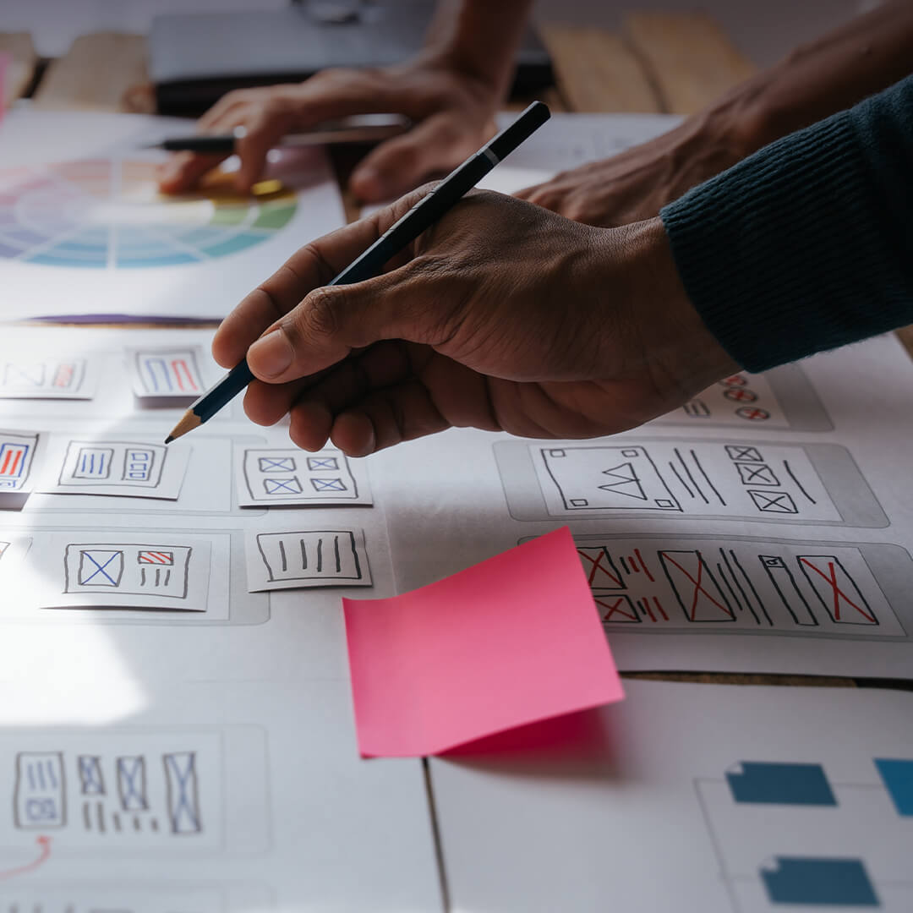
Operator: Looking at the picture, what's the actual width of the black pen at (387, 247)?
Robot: about 0.7 cm
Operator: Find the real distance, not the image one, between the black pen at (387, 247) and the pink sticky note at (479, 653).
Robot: about 13.9 cm
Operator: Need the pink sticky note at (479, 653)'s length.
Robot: about 7.4 cm
